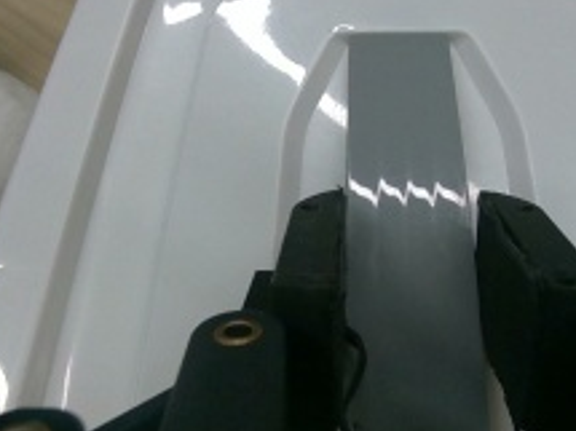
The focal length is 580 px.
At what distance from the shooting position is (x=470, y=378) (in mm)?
101

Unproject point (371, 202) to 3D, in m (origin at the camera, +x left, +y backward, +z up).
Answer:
(-0.020, -0.140, 0.003)

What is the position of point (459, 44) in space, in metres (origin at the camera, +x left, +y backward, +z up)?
(-0.056, -0.182, 0.056)

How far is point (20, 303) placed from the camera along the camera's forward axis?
0.147 meters

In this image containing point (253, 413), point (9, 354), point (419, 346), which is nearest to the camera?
point (253, 413)

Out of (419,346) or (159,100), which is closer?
(419,346)

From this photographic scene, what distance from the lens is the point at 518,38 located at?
0.181 meters

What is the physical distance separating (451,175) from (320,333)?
0.248 ft

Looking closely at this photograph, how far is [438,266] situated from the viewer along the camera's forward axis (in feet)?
0.401

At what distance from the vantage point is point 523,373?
8.1 centimetres

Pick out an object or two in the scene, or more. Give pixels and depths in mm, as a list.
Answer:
- grey strip handle (403, 121): 159 mm

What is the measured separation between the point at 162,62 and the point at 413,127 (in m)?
0.093

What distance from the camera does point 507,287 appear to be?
0.089 m

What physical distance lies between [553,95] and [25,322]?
156 mm

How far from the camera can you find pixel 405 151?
0.496 ft

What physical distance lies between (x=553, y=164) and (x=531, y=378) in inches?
3.85

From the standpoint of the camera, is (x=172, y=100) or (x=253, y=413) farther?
(x=172, y=100)

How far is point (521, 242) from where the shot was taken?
0.090m
